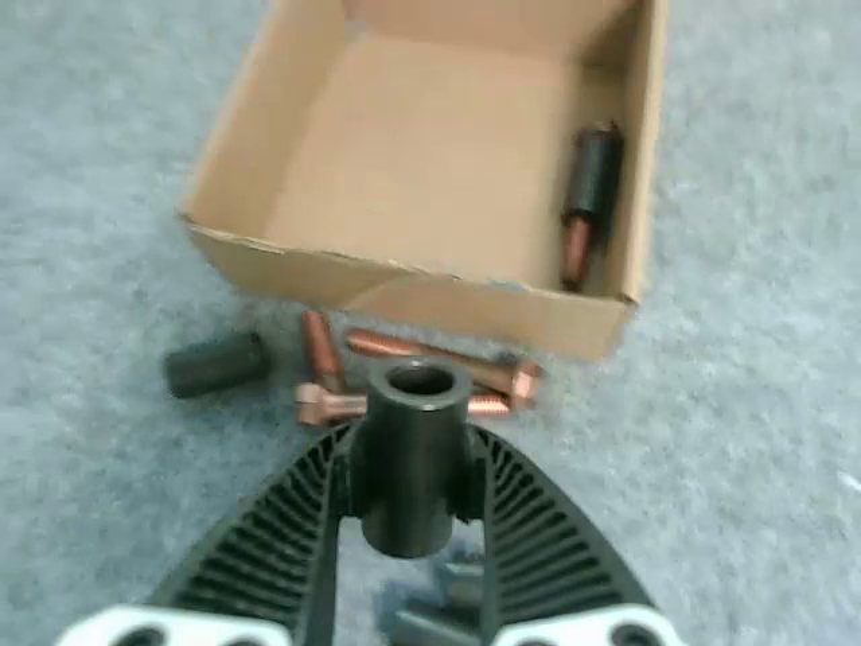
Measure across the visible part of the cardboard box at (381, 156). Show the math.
True span ≈ 15.4 cm
Opposite edges: (208, 141), (649, 181)
Span in the image = √((649 - 208)² + (181 - 141)²) = 443 px
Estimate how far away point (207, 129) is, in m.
0.291
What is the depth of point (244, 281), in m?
0.242
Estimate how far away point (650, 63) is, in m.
0.228
